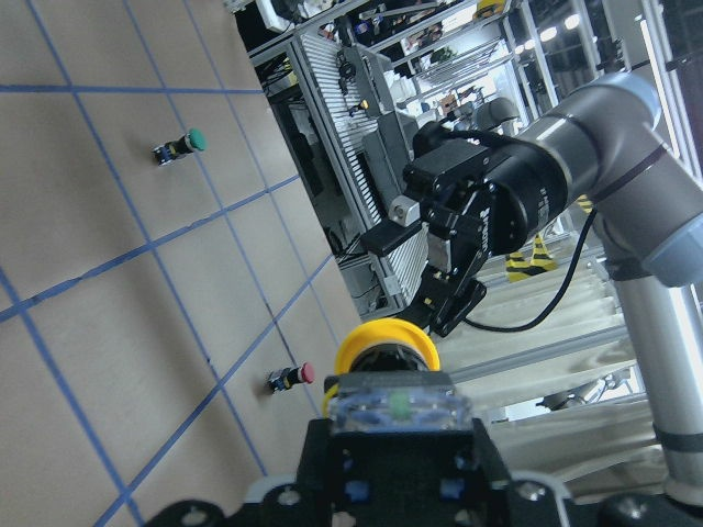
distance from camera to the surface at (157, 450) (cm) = 64.2
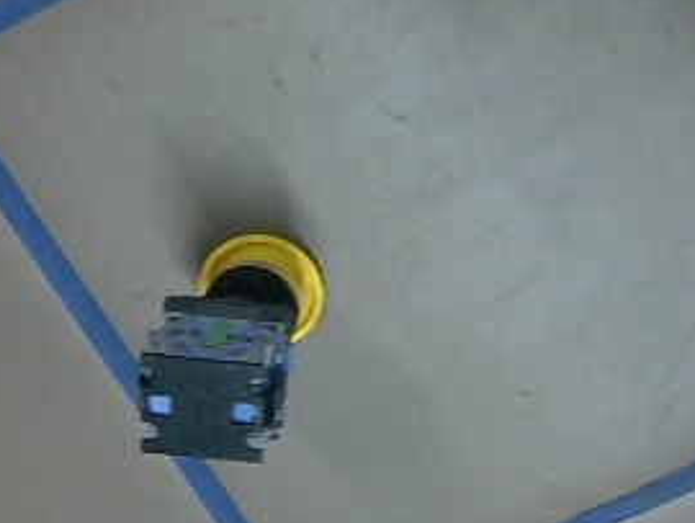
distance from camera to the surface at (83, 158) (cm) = 38.6
